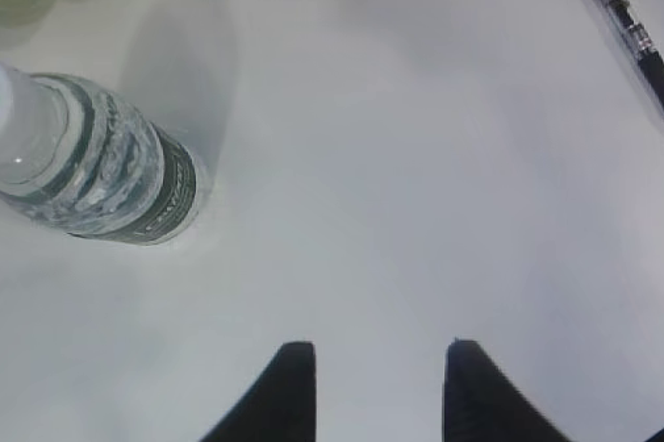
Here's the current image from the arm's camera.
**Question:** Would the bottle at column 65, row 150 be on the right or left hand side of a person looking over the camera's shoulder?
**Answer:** left

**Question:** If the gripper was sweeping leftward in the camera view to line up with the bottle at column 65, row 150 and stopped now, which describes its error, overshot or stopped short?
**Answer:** stopped short

